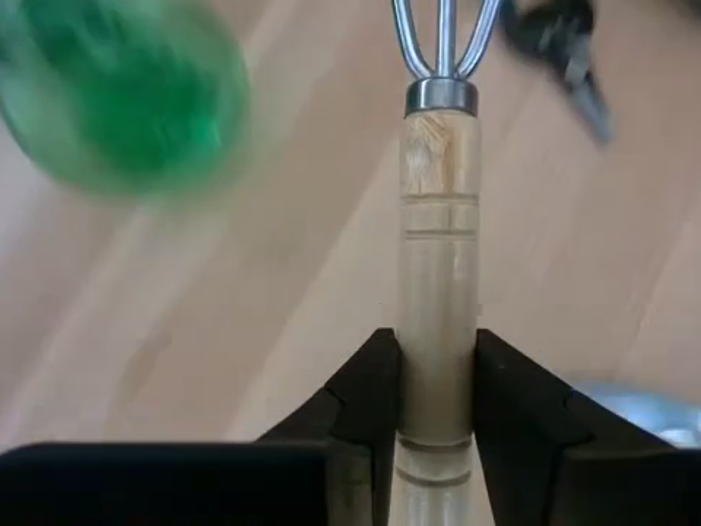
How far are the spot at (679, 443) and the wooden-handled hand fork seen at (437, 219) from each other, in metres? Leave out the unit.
0.179
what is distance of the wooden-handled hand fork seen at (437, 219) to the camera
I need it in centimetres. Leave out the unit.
9.3
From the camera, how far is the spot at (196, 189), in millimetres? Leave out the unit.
244
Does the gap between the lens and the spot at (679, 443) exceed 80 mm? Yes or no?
Yes.
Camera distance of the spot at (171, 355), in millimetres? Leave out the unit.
230
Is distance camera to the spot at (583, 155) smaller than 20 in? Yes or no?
Yes.
